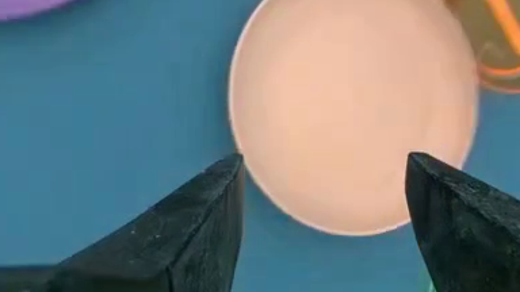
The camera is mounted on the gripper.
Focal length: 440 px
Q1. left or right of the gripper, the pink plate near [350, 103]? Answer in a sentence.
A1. Pretty sure it's right.

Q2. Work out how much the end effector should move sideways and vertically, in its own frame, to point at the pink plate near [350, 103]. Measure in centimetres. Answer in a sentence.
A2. The gripper should go 3.3 centimetres to the right and 6.6 centimetres down.

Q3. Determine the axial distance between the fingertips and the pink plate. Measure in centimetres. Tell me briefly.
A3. Approximately 21.6 centimetres.

